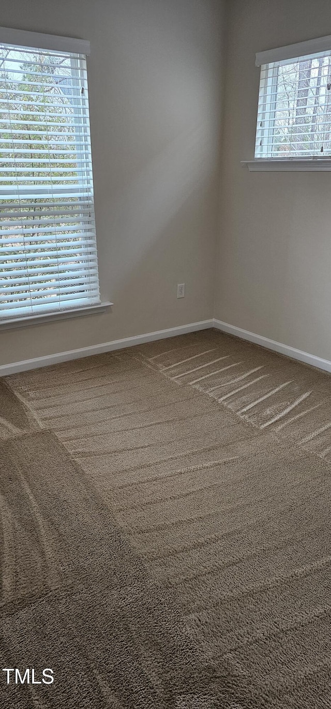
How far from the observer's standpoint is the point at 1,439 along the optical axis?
96.1 inches

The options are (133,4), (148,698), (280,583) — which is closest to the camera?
(148,698)

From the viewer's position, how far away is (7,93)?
268 cm

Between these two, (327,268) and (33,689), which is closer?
(33,689)

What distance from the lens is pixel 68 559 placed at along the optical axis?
5.60ft

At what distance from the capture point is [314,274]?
319 cm

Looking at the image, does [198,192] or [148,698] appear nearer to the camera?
[148,698]

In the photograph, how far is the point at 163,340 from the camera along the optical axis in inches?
151

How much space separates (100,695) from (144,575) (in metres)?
0.41

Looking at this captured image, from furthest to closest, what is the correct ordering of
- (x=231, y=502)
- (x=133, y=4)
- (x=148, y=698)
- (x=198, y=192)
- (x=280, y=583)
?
(x=198, y=192)
(x=133, y=4)
(x=231, y=502)
(x=280, y=583)
(x=148, y=698)

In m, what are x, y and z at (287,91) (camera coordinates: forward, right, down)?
(3.08, 0.78, -1.68)

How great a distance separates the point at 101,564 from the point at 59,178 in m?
2.29

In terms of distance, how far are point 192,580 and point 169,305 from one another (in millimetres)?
2464

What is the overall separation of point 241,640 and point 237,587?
0.65 ft

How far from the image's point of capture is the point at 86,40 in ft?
9.39

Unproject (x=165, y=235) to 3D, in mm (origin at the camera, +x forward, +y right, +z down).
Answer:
(3584, -2, -889)

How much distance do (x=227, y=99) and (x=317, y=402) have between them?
7.64 ft

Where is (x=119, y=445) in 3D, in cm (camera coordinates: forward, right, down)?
(240, -23, 46)

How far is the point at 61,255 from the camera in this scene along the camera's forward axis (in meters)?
3.13

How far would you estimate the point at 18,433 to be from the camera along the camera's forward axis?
2.48 m

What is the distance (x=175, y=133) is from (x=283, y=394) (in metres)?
1.98

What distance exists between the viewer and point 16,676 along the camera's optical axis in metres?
1.33

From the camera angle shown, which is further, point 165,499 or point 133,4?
point 133,4
